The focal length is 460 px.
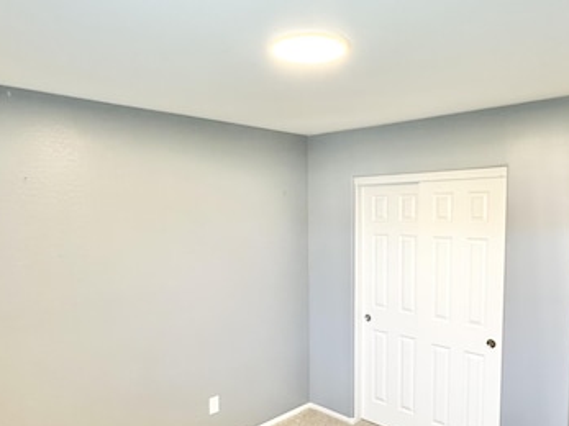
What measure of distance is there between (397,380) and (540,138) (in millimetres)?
2047

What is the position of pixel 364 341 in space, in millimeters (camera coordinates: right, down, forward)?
(672, 1078, 3711)

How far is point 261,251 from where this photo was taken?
11.8 ft

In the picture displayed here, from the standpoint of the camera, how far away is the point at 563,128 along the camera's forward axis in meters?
2.57

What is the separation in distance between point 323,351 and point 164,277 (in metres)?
1.62

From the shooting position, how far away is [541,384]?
266 cm

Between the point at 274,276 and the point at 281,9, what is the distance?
8.14 feet

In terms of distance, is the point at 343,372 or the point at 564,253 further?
the point at 343,372

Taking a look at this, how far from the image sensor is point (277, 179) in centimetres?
373

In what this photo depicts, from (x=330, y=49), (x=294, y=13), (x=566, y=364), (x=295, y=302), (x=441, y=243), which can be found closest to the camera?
(x=294, y=13)

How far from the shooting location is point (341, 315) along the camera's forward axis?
3774 millimetres

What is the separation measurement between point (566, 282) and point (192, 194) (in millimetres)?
2385

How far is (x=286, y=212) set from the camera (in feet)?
12.4

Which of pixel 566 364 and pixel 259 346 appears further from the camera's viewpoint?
pixel 259 346

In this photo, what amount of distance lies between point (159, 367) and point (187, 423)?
49 cm

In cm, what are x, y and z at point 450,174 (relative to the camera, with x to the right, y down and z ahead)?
(113, -25, 310)

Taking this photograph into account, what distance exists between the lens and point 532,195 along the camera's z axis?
2.71m

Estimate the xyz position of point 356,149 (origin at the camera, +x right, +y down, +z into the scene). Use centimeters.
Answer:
(57, -48, 364)

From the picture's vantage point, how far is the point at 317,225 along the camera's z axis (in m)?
3.91

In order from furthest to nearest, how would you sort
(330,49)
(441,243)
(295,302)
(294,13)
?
(295,302) > (441,243) > (330,49) > (294,13)

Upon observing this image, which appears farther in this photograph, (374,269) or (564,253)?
(374,269)

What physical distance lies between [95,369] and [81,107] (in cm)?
151

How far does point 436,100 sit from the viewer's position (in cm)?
270
